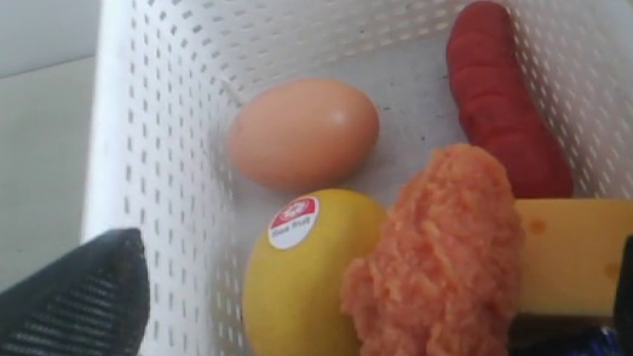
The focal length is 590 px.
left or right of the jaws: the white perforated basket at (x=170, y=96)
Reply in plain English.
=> Hmm, left.
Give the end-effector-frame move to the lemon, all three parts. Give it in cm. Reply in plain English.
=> It's 2.3 cm left, 3.1 cm down and 3.2 cm forward.
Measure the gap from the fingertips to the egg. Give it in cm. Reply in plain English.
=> roughly 10.5 cm
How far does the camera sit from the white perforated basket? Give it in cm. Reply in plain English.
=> Estimated at 21.0 cm.
